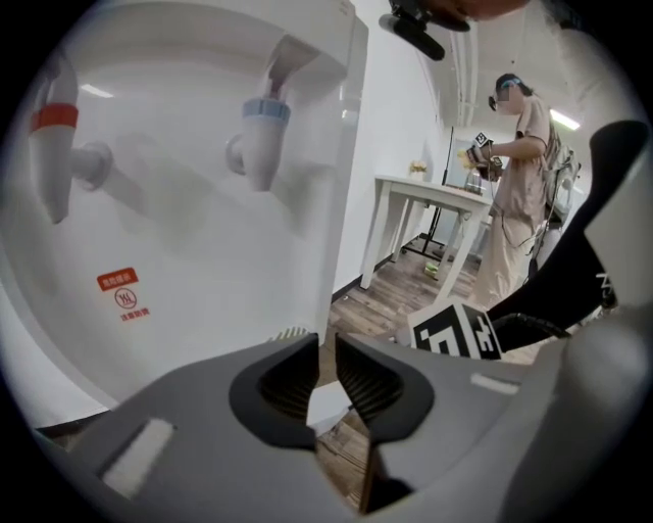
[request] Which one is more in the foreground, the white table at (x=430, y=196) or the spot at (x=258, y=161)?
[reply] The spot at (x=258, y=161) is nearer the lens.
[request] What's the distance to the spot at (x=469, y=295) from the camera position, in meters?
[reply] Somewhere near 1.21m.
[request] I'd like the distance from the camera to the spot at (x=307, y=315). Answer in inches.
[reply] The depth is 8in.
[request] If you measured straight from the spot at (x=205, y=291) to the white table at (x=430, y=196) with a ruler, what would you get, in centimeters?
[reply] I get 90cm.
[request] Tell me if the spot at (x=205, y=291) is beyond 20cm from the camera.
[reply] no
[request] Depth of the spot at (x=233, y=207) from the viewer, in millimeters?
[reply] That's 103mm.
